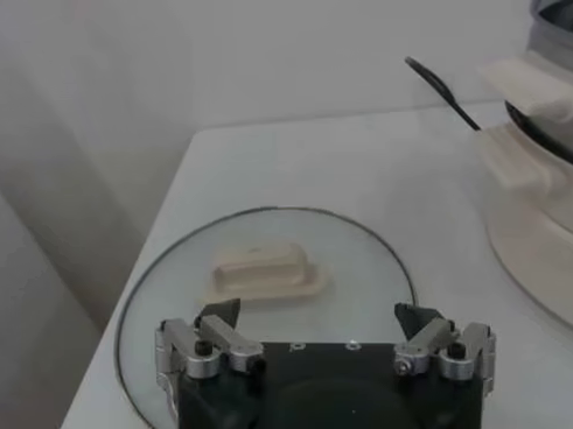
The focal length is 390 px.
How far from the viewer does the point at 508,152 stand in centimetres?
30.1

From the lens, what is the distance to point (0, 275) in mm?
583

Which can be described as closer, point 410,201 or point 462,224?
point 462,224

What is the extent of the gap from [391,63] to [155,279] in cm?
47.9

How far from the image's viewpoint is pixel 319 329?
340 millimetres

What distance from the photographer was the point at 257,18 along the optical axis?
1.856ft

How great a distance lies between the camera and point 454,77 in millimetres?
623

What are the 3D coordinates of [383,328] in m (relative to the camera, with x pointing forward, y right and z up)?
(0.335, 0.085, -0.100)

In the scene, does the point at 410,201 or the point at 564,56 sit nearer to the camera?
the point at 564,56

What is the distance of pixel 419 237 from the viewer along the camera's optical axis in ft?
1.38

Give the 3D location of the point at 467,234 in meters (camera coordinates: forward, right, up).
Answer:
(0.416, 0.200, -0.023)

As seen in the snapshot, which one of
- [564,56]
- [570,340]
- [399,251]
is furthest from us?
[399,251]

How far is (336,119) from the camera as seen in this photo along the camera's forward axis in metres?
0.66

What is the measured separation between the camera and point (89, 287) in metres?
0.95

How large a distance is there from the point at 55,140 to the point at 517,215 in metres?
0.72

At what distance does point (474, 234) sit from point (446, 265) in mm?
60

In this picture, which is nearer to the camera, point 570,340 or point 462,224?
point 570,340

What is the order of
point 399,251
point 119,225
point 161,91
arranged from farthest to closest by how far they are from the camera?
point 119,225, point 161,91, point 399,251

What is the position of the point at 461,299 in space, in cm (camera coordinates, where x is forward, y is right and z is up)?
(35.4, 16.4, -7.9)

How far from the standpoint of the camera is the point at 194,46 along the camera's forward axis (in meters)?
0.59

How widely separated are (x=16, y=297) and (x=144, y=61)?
16.58 inches

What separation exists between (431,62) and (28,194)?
779 mm

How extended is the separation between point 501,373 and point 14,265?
26.60 inches
